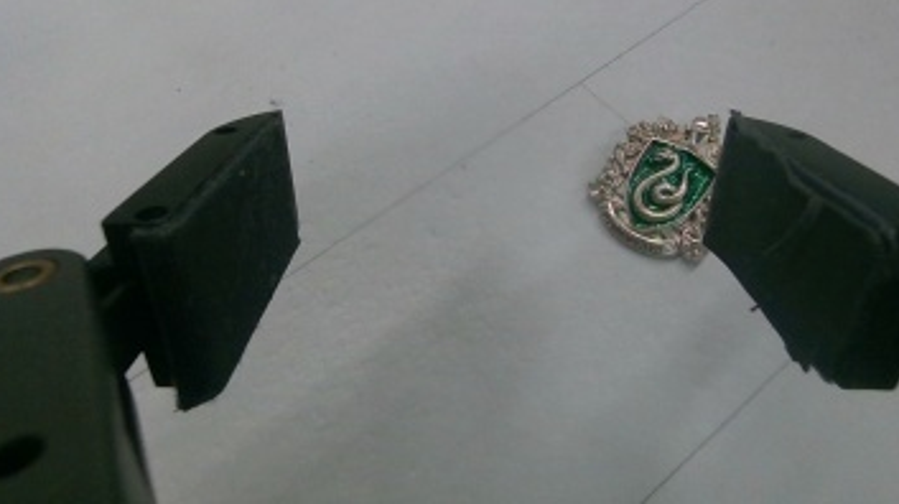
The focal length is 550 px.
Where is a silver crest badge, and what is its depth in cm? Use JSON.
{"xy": [650, 187], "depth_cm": 14.3}
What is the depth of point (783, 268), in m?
0.08
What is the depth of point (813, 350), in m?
0.08
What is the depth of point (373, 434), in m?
0.13
